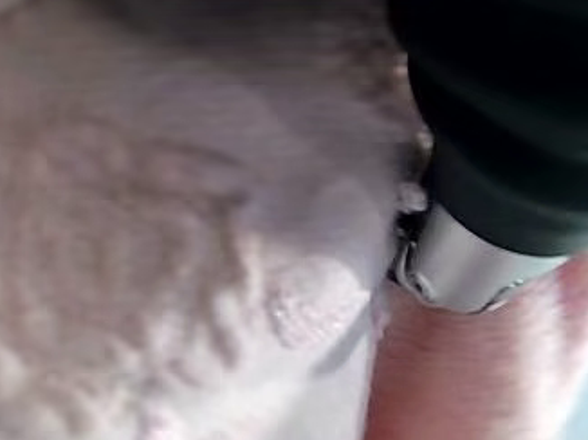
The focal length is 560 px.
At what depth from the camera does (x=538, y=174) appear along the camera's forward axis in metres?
0.083

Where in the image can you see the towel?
(27, 334)

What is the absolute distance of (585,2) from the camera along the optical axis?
5.9 centimetres

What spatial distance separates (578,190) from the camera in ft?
0.272

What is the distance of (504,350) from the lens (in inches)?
4.39

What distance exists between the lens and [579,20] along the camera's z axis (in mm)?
62
